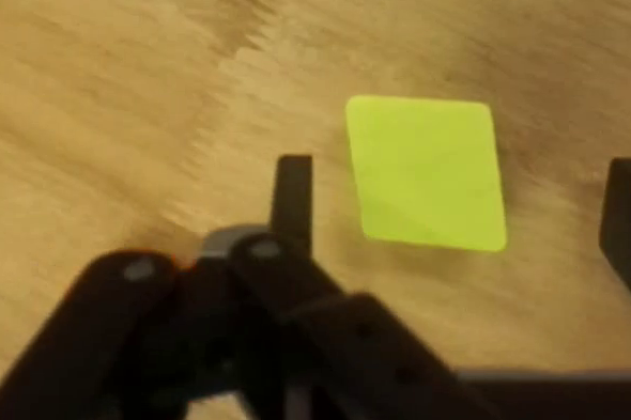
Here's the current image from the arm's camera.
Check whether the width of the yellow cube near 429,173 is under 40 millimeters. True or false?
true
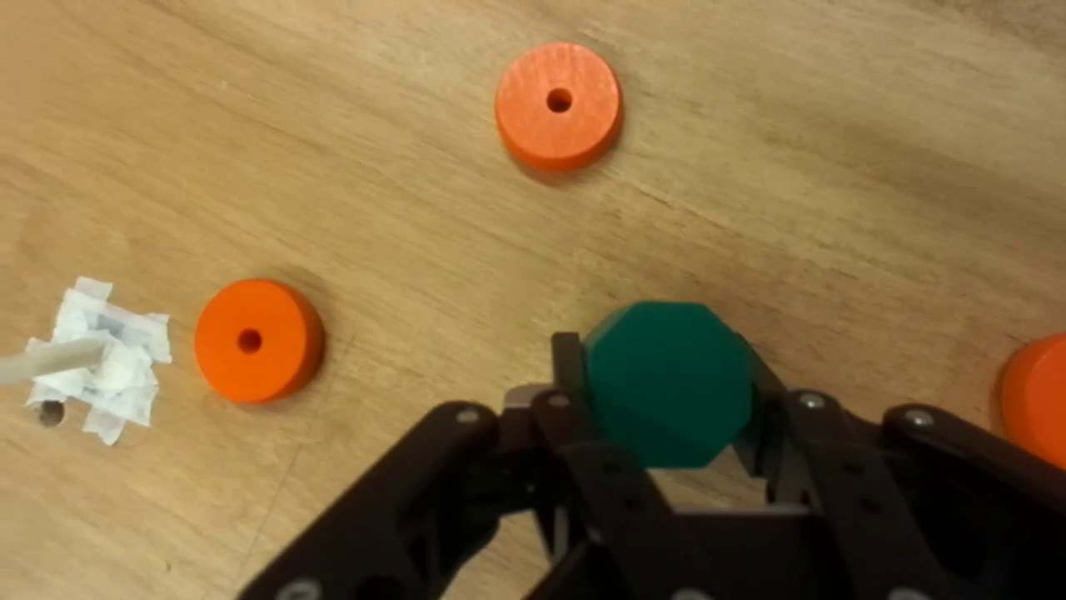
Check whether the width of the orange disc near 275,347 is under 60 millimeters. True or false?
true
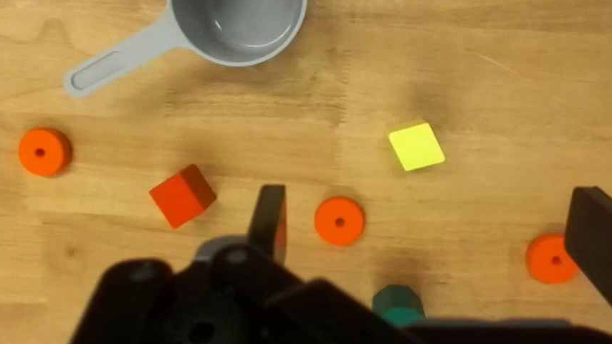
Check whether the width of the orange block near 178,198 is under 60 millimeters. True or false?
true
